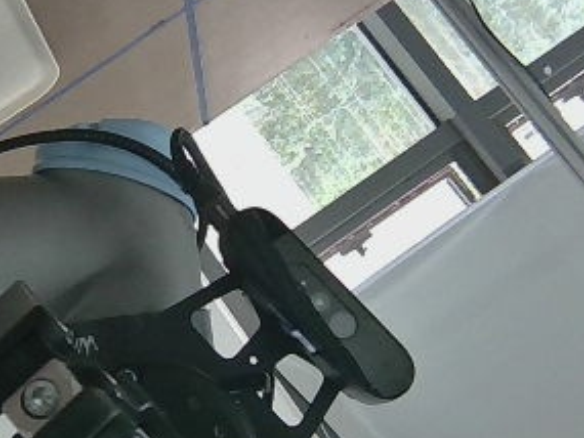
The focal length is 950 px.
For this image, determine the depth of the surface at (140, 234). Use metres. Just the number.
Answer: 0.44
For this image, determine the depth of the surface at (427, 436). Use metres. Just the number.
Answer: 2.65
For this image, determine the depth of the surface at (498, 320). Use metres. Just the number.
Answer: 2.69
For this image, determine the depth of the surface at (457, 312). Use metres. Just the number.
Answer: 2.69
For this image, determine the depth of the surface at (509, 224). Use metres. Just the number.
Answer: 2.72
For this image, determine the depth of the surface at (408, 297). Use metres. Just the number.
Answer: 2.70
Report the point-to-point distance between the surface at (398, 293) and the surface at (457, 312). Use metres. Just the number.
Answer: 0.17
